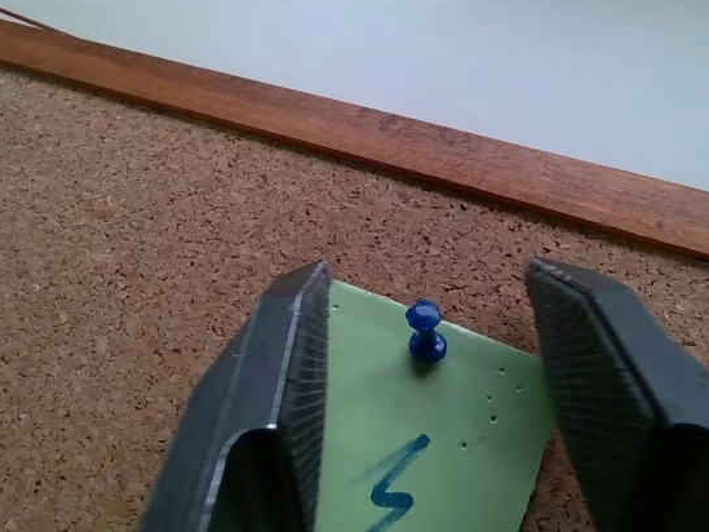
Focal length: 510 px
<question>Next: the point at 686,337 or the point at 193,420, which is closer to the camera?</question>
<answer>The point at 193,420</answer>
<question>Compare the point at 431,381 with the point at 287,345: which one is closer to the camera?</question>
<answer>The point at 287,345</answer>
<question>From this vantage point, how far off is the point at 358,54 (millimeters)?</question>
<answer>About 148mm</answer>
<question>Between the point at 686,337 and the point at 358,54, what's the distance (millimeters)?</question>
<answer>About 112mm</answer>
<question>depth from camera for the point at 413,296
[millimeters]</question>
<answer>About 110mm</answer>
